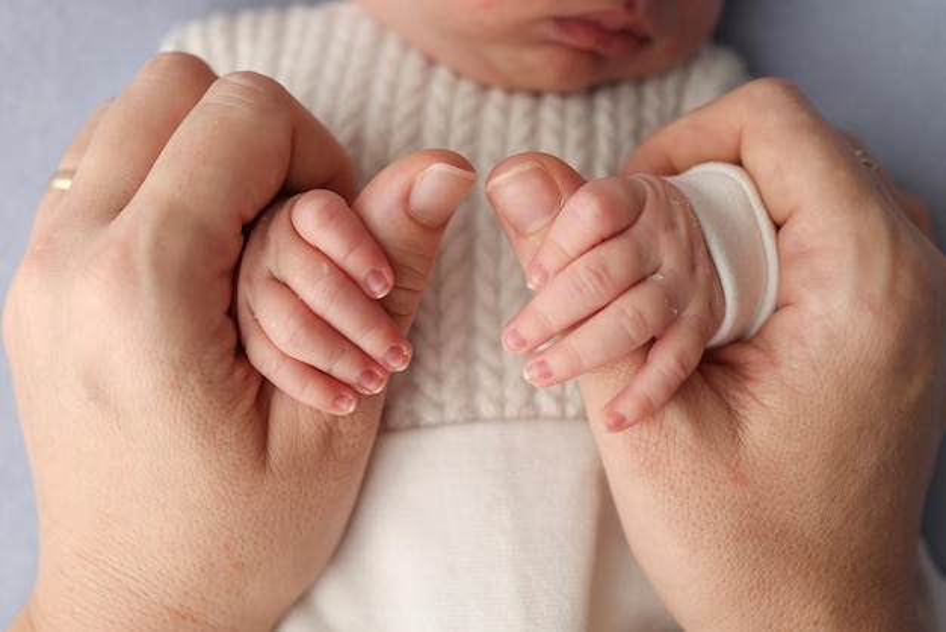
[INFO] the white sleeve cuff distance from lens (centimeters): 35.1
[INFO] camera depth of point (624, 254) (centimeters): 32.8
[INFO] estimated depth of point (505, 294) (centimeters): 38.1
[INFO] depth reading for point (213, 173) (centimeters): 34.3
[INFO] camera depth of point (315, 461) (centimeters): 35.1
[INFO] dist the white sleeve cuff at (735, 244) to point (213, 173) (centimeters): 12.3
